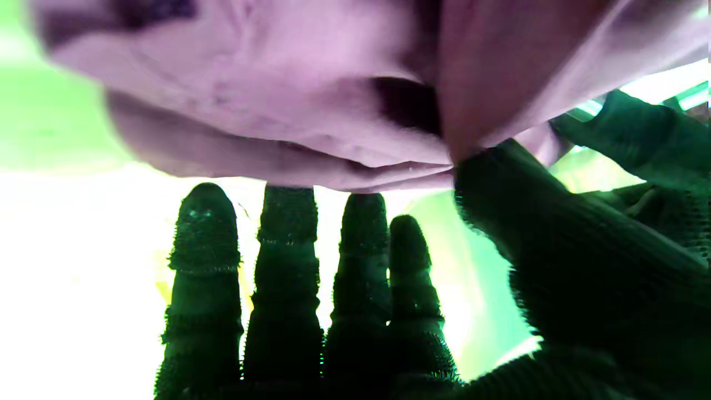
Let me know whether the spot at (x=502, y=346) is farther from the camera than 88 cm.
Answer:
No
Is the spot at (x=40, y=286) nearer to the point the photo was taken from than the spot at (x=115, y=363)?
Answer:
Yes
Let me know the depth of the spot at (x=84, y=199). Round it. Reply in plain English.
Answer:
The distance between the lens and the spot at (x=84, y=199) is 11 cm.
What's the difference between how far the spot at (x=86, y=292) is and how far the spot at (x=144, y=216) is from the camera? Round it. Reply in plain English.
Answer:
From the viewpoint, the spot at (x=86, y=292) is farther than the spot at (x=144, y=216) by approximately 15 cm.
Give me the range from the camera to the spot at (x=457, y=256). Round it. Reply in plain English.
Answer:
The camera sees the spot at (x=457, y=256) at a depth of 66 cm.
What is the distance between the spot at (x=144, y=216) and the spot at (x=115, y=363), measured point to point? Round it. Reply in plain English.
Answer:
The direct distance between the spot at (x=144, y=216) and the spot at (x=115, y=363) works out to 32 cm.
Could you work out the distance between the spot at (x=457, y=256) and the spot at (x=86, y=292)? Round it. Reply in plain English.
Answer:
The distance of the spot at (x=457, y=256) from the spot at (x=86, y=292) is about 61 cm.
